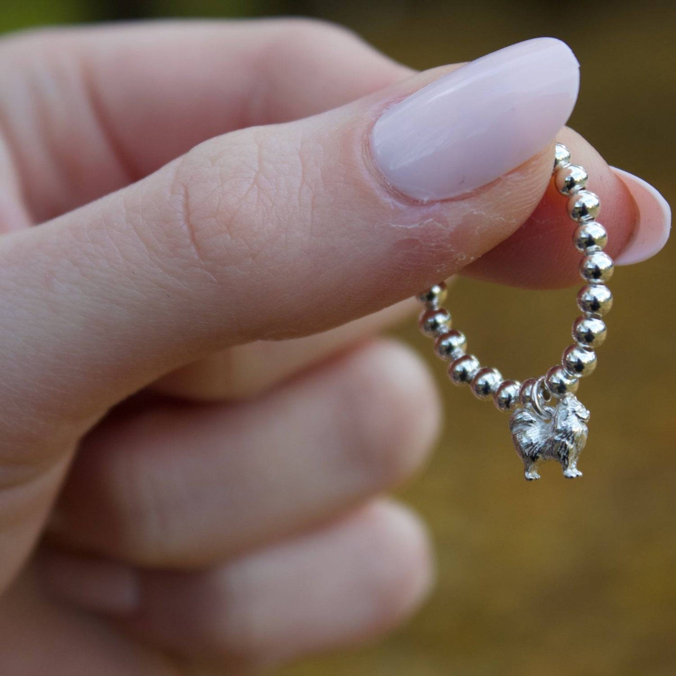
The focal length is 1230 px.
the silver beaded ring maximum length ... 2.9 cm
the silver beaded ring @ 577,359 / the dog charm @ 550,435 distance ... 0.7 cm
